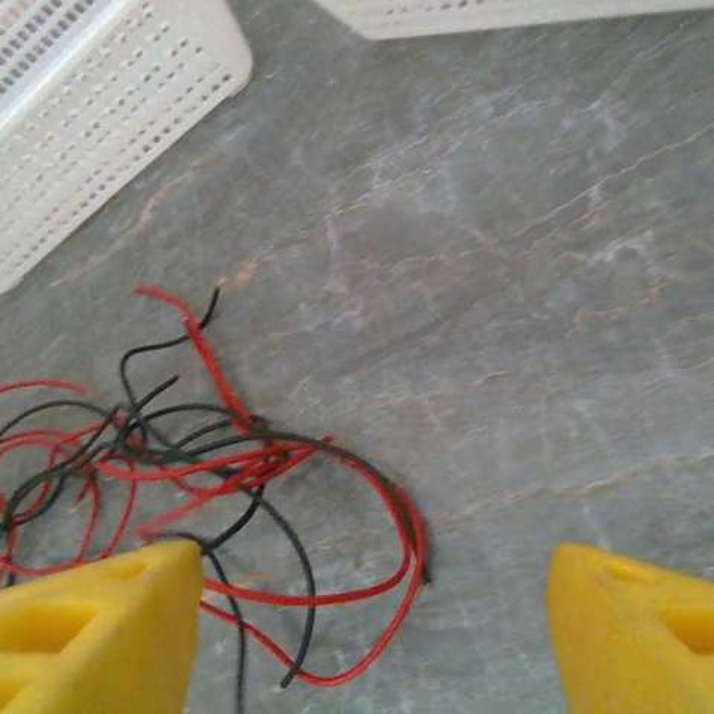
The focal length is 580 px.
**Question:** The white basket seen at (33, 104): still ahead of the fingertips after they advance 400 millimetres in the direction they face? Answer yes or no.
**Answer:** no

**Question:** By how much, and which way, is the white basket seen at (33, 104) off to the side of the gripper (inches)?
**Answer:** 7.1 inches left

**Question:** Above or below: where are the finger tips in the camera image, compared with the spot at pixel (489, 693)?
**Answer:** above

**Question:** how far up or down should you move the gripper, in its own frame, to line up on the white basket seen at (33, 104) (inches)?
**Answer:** 2.2 inches up

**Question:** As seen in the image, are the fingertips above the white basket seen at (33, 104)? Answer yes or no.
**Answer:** no

